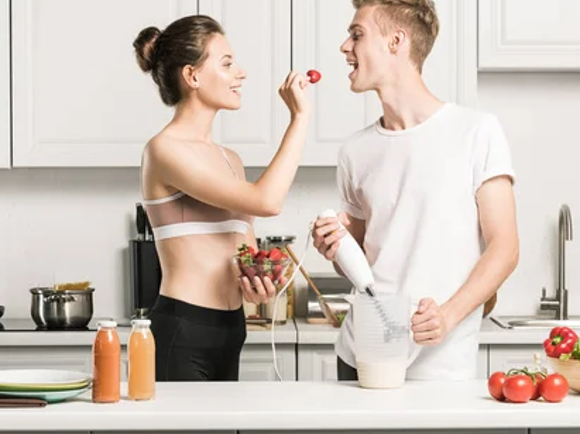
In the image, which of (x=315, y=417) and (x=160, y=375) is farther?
(x=160, y=375)

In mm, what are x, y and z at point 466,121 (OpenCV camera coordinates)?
(423, -229, 2804)

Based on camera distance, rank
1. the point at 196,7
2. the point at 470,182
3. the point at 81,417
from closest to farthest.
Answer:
the point at 81,417
the point at 470,182
the point at 196,7

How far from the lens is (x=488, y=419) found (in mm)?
2348

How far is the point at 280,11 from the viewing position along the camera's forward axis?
13.8ft

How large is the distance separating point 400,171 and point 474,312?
39cm

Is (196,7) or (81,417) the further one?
(196,7)

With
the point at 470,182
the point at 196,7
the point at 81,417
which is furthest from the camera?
the point at 196,7

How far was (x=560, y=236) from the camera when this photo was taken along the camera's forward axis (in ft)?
14.8

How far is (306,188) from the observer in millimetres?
4604

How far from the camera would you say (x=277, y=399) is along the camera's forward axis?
2474 millimetres

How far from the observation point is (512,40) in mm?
4263

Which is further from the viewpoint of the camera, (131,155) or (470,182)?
(131,155)

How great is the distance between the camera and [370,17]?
9.53 ft

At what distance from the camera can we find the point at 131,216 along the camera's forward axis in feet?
15.1

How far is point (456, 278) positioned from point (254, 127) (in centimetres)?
160

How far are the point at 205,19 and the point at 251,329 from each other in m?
1.33

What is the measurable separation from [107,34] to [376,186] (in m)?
1.73

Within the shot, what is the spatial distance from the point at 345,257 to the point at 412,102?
49 centimetres

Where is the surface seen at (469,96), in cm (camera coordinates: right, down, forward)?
(65, -44, 423)

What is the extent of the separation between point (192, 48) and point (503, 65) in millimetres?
1577

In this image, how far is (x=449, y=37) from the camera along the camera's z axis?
13.9ft

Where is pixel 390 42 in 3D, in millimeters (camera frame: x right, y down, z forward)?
(249, -433, 2909)
